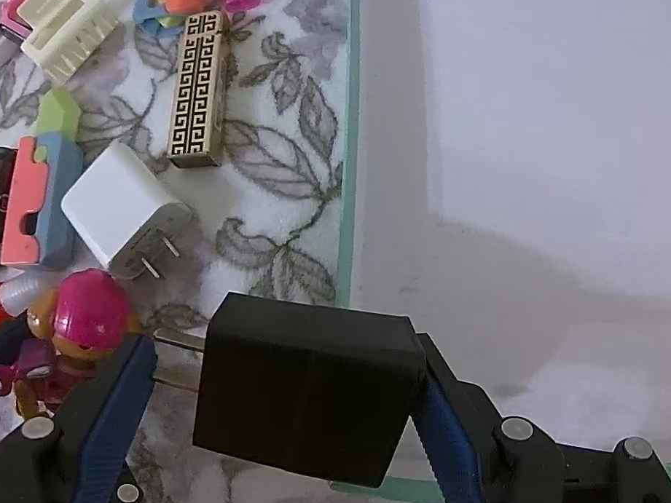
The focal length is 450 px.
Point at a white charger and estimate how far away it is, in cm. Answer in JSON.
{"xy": [119, 208], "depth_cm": 17.5}
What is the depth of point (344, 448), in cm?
9.9
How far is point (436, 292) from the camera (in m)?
0.159
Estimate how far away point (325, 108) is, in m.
0.192
